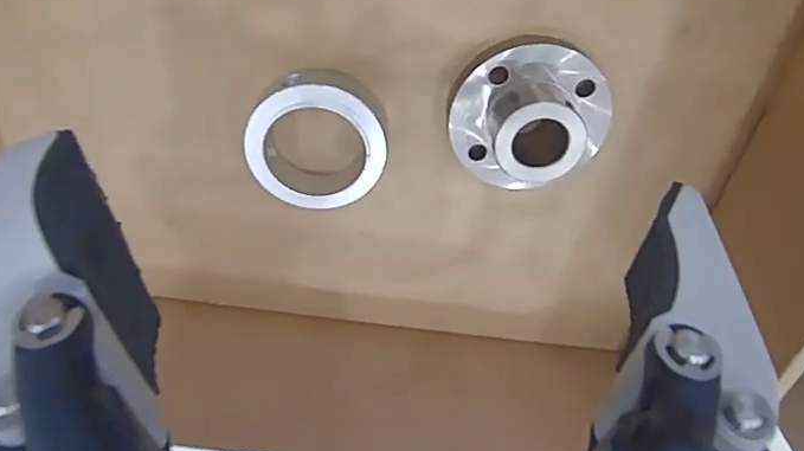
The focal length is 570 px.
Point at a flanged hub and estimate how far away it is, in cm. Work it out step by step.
Location: (529, 115)
Endpoints: (452, 151), (602, 76)
Size in the image = √((602 - 452)² + (151 - 76)²) = 168 px
Physical size ≈ 5.6 cm
Depth = focal length × physical size / size in the image = 570 × 5.6 / 168 = 19.0 cm
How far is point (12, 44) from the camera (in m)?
0.191
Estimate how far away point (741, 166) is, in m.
0.205
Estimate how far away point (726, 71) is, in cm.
19.0
